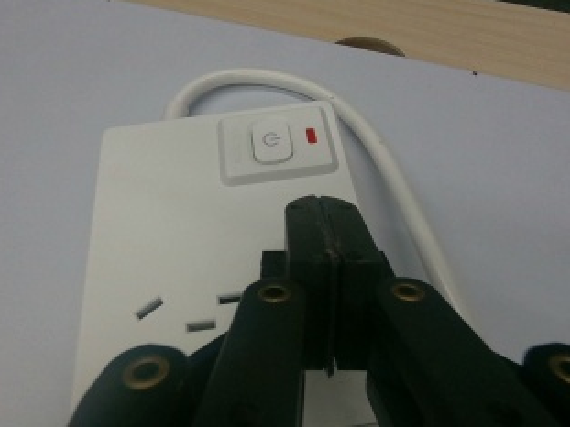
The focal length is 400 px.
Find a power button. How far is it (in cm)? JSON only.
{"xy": [272, 138], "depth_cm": 13.5}
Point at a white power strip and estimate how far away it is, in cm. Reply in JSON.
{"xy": [202, 175], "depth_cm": 13.2}
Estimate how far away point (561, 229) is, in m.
0.144
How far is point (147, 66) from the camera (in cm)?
19.7
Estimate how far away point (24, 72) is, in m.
0.198
